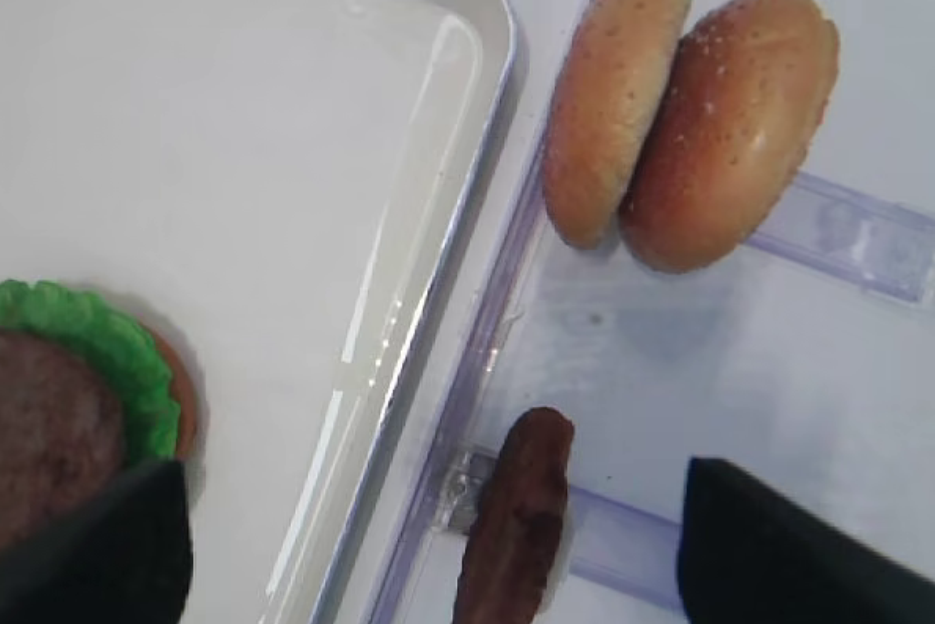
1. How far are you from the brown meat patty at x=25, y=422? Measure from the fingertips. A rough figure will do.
0.20 m
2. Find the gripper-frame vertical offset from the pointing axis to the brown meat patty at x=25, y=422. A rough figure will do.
down: 0.05 m
